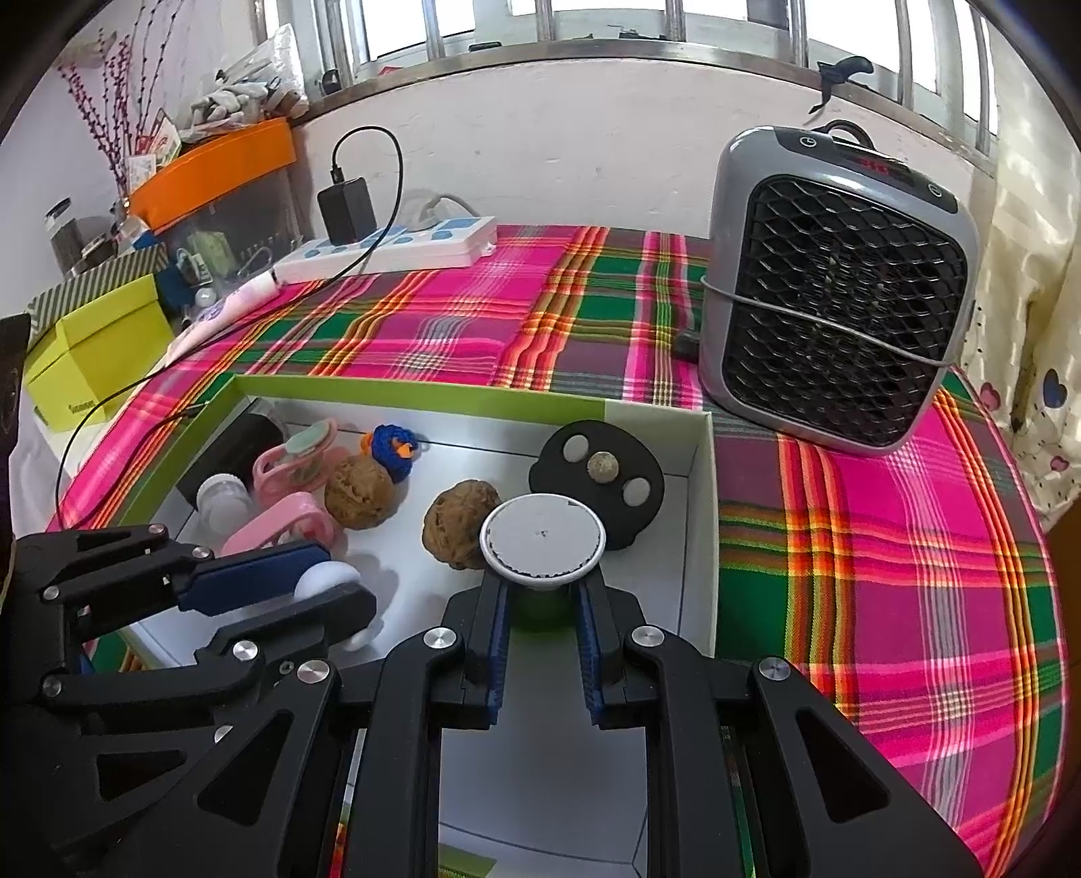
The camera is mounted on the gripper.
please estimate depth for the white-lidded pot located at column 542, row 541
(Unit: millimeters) 107 mm.
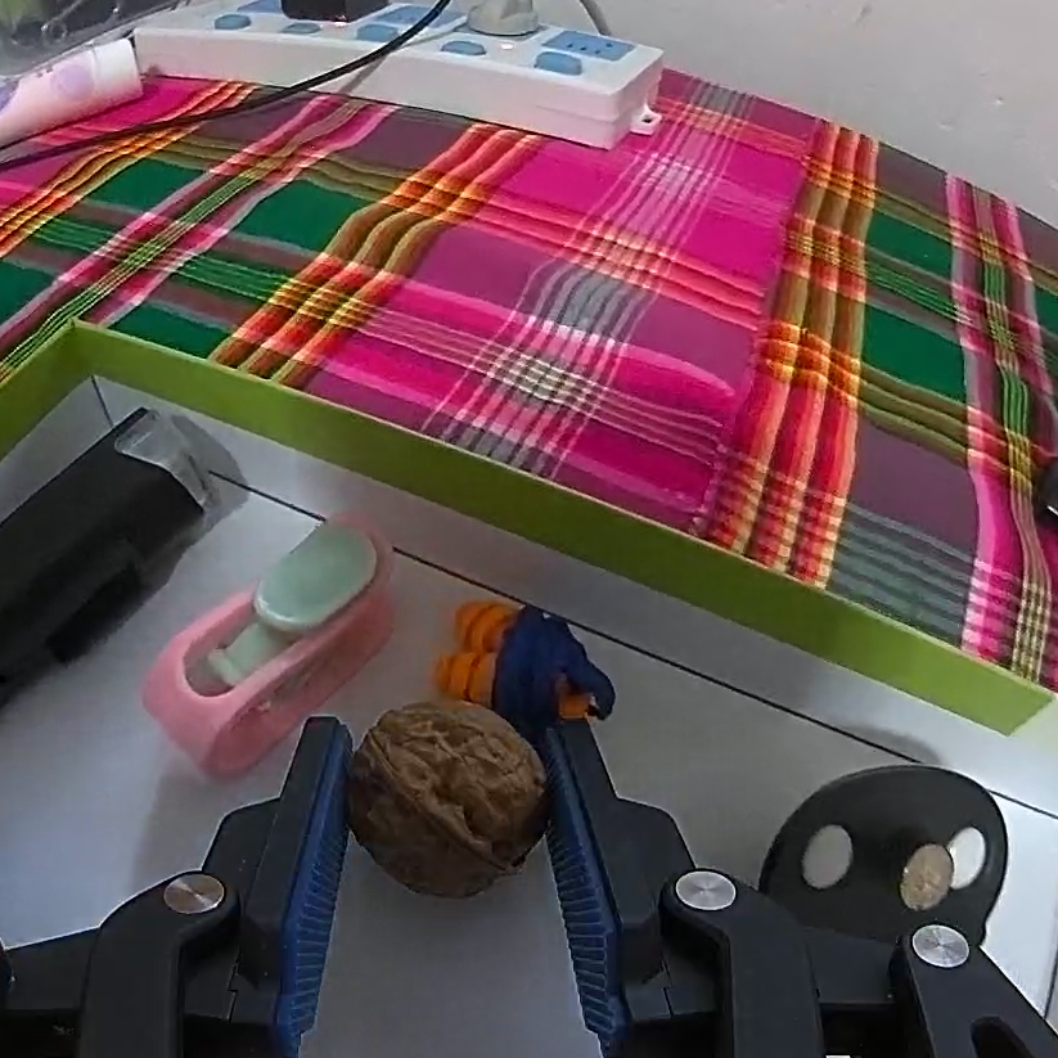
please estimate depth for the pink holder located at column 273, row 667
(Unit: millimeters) 125 mm.
